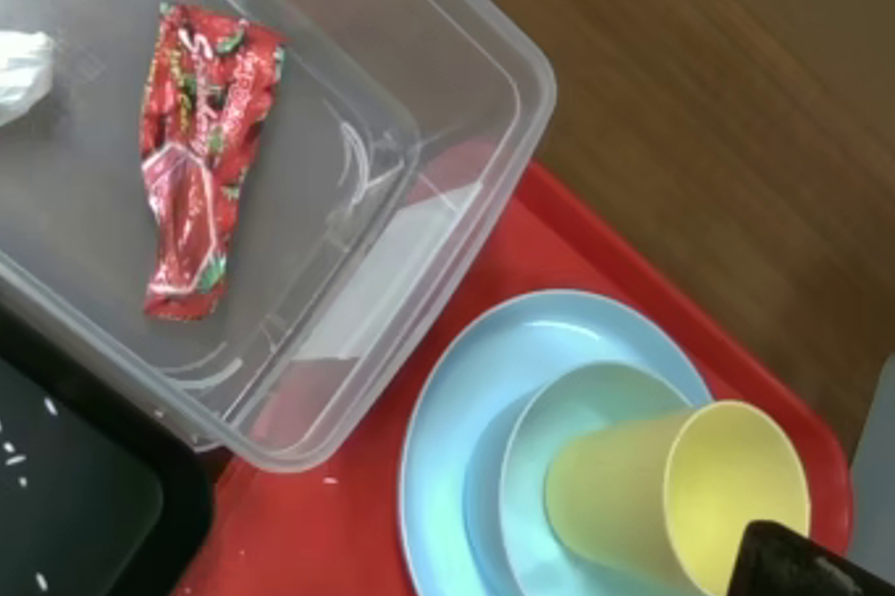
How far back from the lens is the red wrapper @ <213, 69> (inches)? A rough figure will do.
Depth: 14 inches.

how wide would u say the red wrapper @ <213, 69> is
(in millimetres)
Best guess: 44 millimetres.

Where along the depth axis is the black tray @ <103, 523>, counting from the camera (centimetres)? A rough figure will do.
I'd say 32 centimetres.

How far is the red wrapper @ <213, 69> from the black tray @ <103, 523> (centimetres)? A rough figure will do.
They're about 19 centimetres apart.

